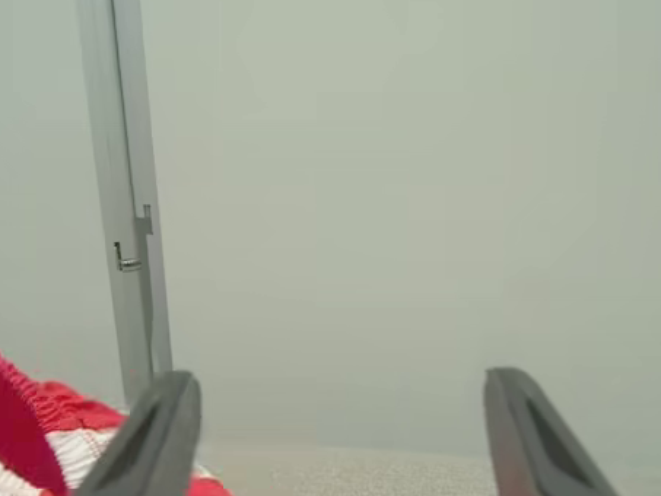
If I'm looking through this camera, how far away is the spot at [289, 466]?
A: 2135 millimeters
B: 479 millimeters
C: 4505 millimeters
D: 1012 millimeters
B

Depth reading at the spot at [495, 247]?
A: 741 millimeters
B: 1605 millimeters
C: 342 millimeters
D: 158 millimeters
A

I'd like the distance from the camera to the spot at [12, 428].
A: 414 millimeters
B: 236 millimeters
B

What's the camera depth reading for the spot at [247, 295]?
A: 796 millimeters
B: 557 millimeters
C: 1623 millimeters
D: 1137 millimeters
A

I want to know how far the spot at [343, 242] is from the camera.
A: 766 millimeters
B: 390 millimeters
C: 198 millimeters
D: 1505 millimeters
A

